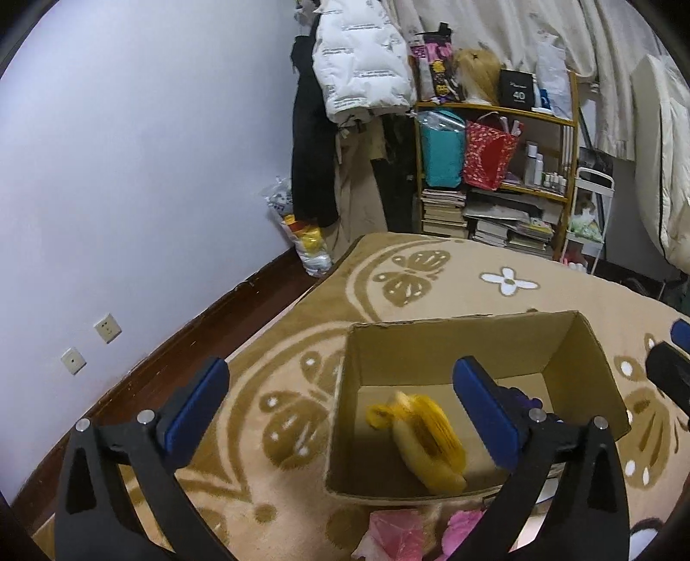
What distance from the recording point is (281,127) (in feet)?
3.586

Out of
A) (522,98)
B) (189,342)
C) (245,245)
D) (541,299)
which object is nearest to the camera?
(541,299)

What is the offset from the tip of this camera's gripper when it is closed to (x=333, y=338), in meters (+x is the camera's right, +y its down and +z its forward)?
(-0.012, 0.049, 0.256)

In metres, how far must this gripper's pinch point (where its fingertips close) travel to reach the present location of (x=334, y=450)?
0.083

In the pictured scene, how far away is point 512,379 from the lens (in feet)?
0.857

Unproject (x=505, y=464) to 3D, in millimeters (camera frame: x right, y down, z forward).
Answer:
(51, 56, 56)

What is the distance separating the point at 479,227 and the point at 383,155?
0.536 meters

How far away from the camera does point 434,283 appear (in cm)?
44.9

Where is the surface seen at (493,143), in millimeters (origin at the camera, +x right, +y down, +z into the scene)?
(563, -512, 770)

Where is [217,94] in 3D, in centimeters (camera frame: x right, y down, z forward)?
(-50.1, -76.0, 79.3)

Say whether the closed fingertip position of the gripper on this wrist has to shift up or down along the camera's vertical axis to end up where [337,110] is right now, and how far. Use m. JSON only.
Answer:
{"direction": "up", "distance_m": 0.565}

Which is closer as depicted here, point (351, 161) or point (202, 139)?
point (202, 139)

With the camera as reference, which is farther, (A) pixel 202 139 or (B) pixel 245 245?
(B) pixel 245 245

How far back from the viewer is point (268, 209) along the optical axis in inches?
47.02

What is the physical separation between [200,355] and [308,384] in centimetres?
89.2

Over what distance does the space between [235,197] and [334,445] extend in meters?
1.092

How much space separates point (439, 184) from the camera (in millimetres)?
1015

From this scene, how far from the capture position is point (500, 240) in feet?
3.422

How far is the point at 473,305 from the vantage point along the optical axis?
1.257 ft

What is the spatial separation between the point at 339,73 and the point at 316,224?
2.149 ft

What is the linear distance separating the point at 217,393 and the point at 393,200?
46.69 inches

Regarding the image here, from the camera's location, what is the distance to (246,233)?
1140 millimetres

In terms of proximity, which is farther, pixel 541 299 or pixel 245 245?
pixel 245 245

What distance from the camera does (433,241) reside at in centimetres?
59.9

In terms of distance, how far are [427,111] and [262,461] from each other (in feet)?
3.841

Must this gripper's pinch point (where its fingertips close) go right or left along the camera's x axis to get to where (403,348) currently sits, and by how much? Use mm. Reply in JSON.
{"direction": "right", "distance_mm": 60}

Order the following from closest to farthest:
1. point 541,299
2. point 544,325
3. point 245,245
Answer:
1. point 544,325
2. point 541,299
3. point 245,245
